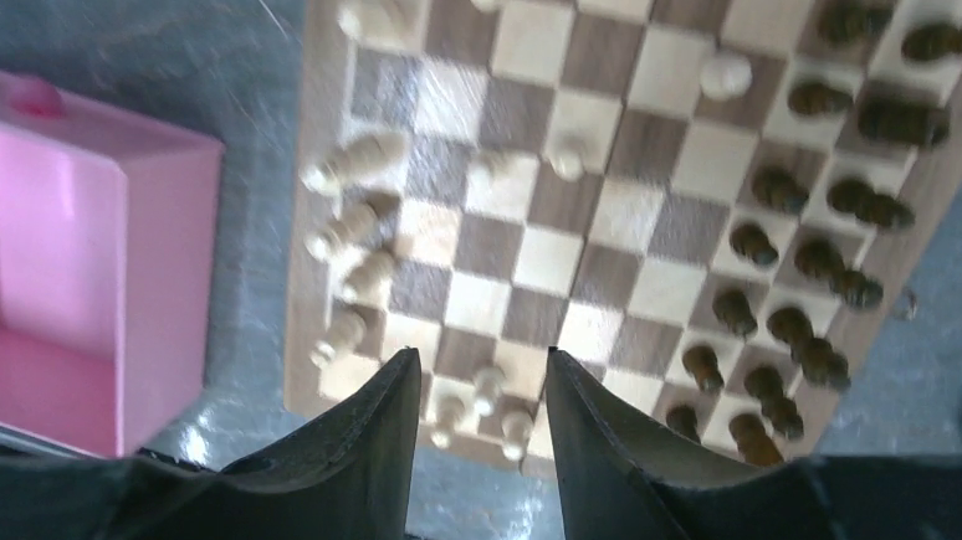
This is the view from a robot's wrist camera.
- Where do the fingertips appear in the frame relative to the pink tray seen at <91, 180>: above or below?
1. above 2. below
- 2. below
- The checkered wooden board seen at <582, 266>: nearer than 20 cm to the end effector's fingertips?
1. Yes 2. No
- 1. Yes
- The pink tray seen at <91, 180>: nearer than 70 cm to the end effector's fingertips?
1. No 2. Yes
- 2. Yes
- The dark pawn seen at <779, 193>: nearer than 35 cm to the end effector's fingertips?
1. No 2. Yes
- 2. Yes
